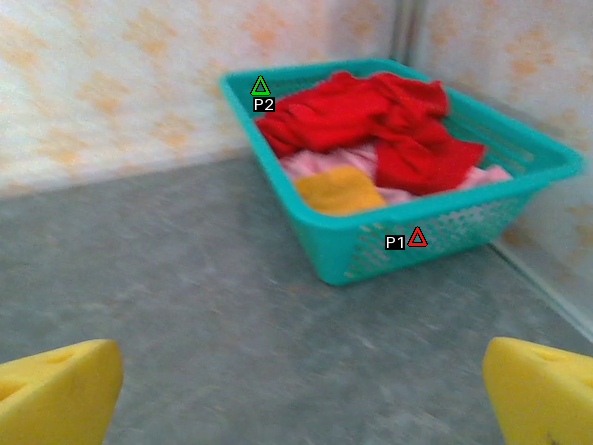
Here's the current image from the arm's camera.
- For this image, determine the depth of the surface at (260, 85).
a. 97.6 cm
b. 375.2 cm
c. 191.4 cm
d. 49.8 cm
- d
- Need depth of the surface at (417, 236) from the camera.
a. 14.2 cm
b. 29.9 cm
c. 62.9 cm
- b
